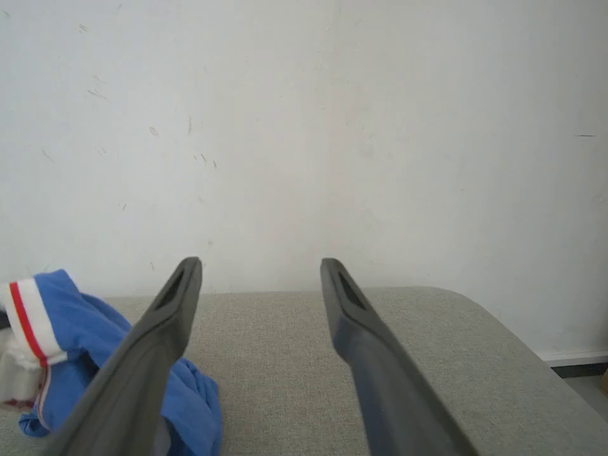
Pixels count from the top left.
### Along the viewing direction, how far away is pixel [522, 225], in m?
0.62 m

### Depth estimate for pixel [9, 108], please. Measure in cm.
45 cm

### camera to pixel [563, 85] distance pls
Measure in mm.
529 mm

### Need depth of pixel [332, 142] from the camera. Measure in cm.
53 cm

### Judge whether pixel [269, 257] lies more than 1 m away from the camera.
No

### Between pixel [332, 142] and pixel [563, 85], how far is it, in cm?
37 cm

